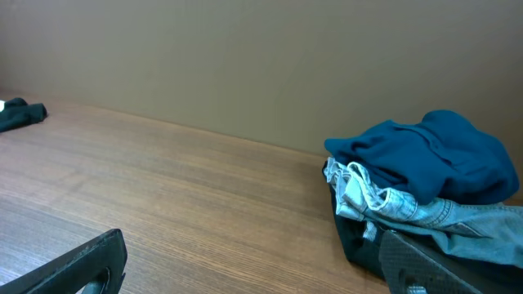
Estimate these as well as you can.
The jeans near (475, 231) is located 37 cm from the end effector's fingertips.
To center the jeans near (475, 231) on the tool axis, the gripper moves 27 cm right and 16 cm down.
